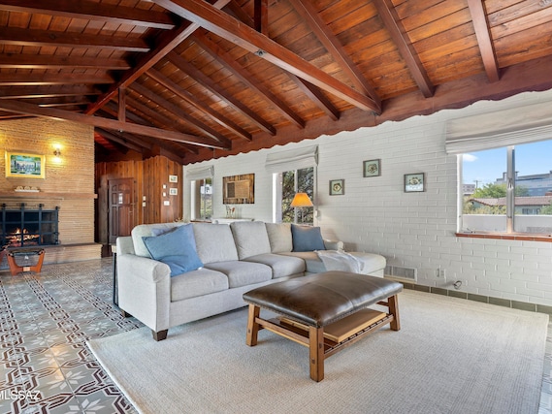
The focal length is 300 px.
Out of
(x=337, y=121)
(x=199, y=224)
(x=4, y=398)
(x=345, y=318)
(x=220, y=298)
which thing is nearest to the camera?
(x=4, y=398)

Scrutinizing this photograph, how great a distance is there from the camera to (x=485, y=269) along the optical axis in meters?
3.65

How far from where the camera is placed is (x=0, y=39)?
3.04 m

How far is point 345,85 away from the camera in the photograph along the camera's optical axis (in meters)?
3.78

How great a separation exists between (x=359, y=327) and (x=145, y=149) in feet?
26.6

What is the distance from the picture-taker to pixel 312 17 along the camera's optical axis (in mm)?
3223

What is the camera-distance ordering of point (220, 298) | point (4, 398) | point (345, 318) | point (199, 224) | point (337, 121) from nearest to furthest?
point (4, 398), point (345, 318), point (220, 298), point (199, 224), point (337, 121)

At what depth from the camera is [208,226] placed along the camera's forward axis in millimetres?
3596

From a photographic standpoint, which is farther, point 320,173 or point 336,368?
point 320,173

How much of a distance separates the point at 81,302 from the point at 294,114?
4.22m

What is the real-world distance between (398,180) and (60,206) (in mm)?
6892

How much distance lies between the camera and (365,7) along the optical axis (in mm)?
3110

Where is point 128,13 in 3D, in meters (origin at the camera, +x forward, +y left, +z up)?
(3.15, 1.58, 2.08)

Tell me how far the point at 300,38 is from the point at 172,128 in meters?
4.37

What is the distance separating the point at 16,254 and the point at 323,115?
19.5ft

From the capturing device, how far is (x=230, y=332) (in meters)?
2.67

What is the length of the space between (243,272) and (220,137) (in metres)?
4.56

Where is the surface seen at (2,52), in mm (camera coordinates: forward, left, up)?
(3588, 3390, 1911)

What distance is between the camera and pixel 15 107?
452 cm

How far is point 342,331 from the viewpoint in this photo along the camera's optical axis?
2.17 meters

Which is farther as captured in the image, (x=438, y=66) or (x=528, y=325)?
(x=438, y=66)

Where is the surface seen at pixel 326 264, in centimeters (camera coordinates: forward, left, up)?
(377, -63, -72)
